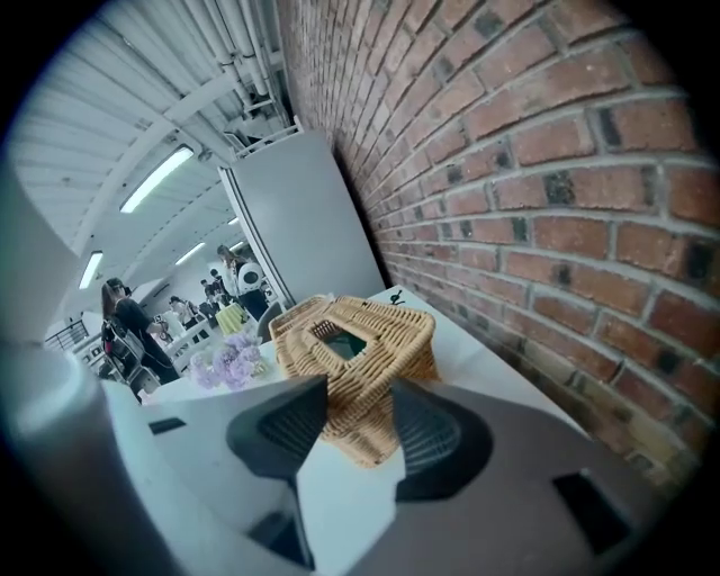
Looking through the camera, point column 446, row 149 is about 25.0 cm away.
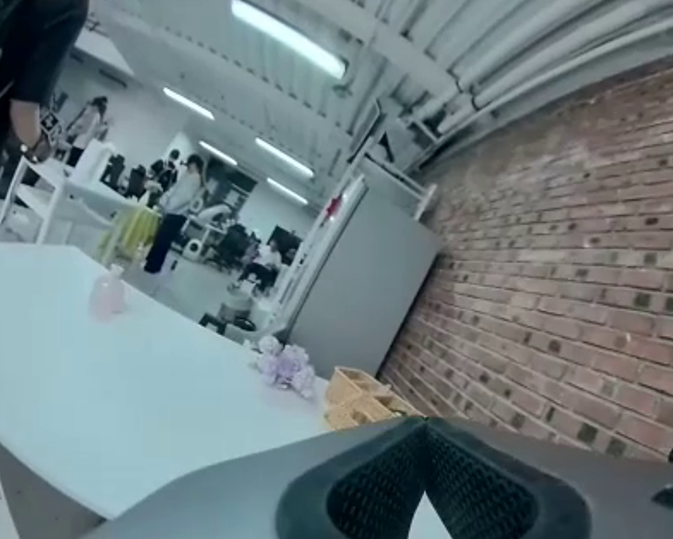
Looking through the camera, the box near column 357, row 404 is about 56.4 cm away.
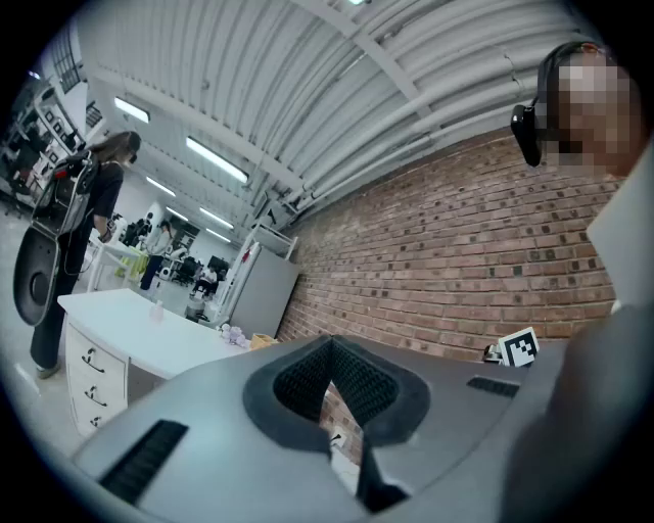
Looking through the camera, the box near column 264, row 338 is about 91.2 cm away.
